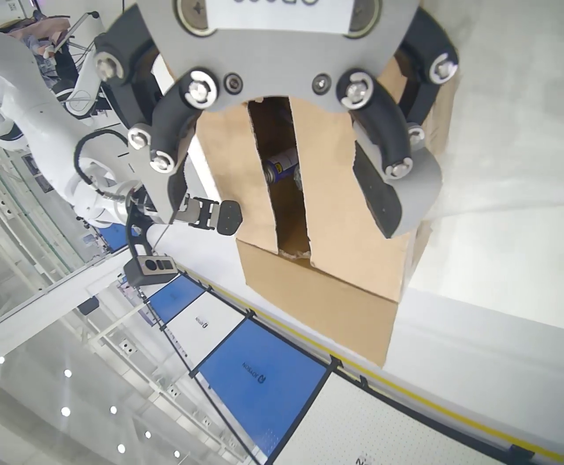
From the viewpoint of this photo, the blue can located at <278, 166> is 35.0 cm away.
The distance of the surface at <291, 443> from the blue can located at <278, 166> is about 232.1 cm.
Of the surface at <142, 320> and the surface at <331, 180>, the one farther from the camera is the surface at <142, 320>.
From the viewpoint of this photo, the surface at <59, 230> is 643.2 cm away.
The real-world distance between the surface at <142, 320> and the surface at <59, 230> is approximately 407.7 cm.
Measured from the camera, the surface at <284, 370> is 225.6 cm away.
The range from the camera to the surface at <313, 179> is 22.9 cm.
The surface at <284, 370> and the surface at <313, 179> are 257.2 cm apart.
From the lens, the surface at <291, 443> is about 167.2 cm away.
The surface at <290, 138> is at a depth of 40.3 cm.
